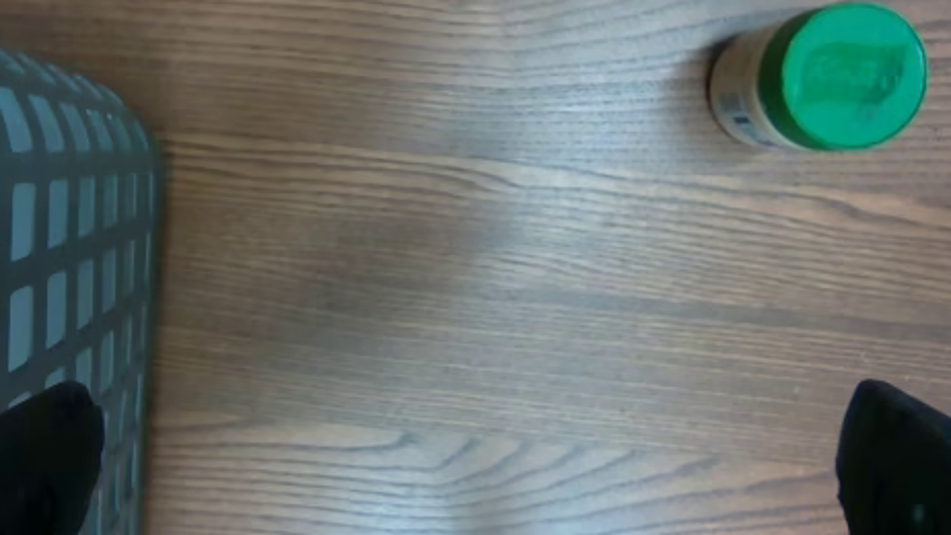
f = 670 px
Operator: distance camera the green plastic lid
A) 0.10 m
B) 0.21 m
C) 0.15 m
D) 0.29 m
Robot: D
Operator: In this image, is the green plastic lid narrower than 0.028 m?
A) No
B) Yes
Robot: A
